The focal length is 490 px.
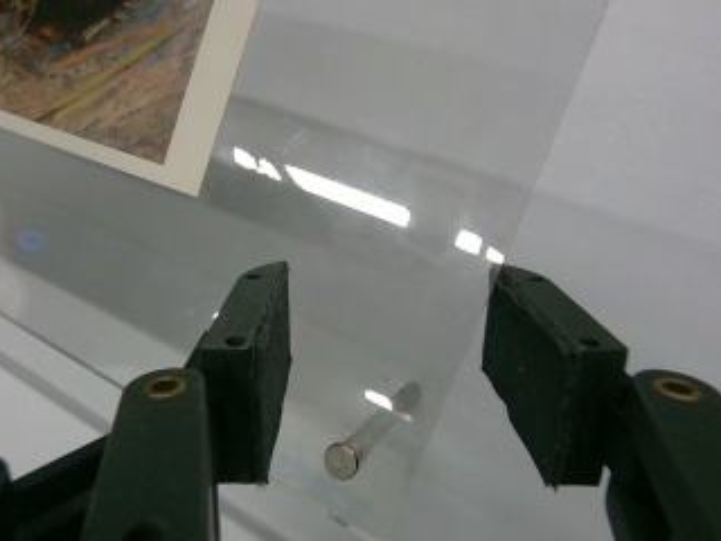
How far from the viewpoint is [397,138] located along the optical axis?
248 mm

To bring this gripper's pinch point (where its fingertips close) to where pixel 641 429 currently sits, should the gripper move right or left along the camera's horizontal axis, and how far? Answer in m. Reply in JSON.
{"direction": "right", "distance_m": 0.031}

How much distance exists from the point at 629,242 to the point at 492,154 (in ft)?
0.24

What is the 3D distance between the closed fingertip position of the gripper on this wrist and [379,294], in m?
0.08

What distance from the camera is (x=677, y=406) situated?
2.58 inches

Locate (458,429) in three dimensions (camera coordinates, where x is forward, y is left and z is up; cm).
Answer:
(16.0, -3.2, -5.1)

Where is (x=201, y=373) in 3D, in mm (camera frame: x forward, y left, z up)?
(72, 24, -15)

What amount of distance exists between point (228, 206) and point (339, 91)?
10.0cm

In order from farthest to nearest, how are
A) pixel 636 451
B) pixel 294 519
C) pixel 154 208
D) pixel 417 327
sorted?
1. pixel 154 208
2. pixel 417 327
3. pixel 294 519
4. pixel 636 451

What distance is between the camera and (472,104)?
26.4cm

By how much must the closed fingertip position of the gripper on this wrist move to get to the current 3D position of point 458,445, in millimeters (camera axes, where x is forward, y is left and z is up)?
(44, -26, -49)

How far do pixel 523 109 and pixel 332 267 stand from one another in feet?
0.47

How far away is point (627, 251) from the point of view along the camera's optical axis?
0.20 m

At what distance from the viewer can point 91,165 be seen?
0.773ft

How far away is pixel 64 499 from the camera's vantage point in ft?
0.20

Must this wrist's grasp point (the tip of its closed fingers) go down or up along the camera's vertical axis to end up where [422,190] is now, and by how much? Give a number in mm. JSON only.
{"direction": "up", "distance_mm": 43}

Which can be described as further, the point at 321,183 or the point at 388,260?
the point at 321,183

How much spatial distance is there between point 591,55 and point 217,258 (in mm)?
248

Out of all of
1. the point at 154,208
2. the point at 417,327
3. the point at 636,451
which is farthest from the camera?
the point at 154,208

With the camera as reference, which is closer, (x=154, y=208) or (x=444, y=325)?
(x=444, y=325)

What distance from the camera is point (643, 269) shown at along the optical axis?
19.8 cm

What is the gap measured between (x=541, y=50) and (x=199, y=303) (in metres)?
0.25

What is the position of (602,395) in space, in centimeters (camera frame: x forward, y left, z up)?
(7.4, -3.6, -1.9)

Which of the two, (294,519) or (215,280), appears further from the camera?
(215,280)

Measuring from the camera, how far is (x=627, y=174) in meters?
0.23

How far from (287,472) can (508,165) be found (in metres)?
0.17

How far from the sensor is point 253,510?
14.4cm
